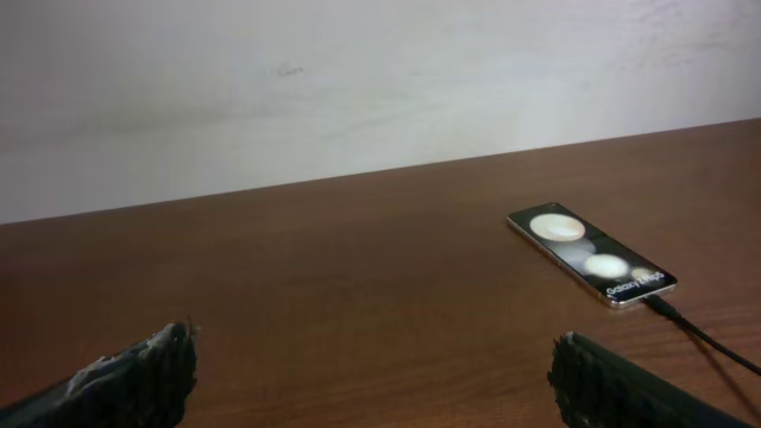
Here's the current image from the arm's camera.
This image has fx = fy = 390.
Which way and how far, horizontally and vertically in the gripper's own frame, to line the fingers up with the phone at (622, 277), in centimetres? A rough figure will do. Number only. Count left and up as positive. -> (-22, -13)
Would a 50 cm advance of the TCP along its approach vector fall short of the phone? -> No
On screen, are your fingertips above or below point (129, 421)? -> Above
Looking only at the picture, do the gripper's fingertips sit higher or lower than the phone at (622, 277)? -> Lower
